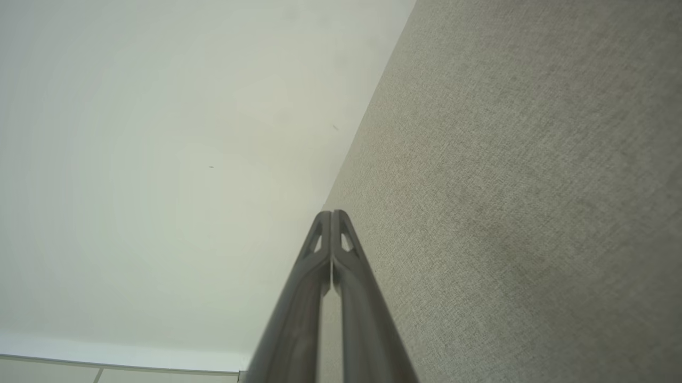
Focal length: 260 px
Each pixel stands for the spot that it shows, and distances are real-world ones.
How distant is point (538,229) from point (288,17)?
0.522 m
I need the actual distance from point (422,342) to point (548,176), not the on-screen one.
0.141 m
How do point (422,342) and point (621,304) compare, which is closer to the camera?
point (621,304)
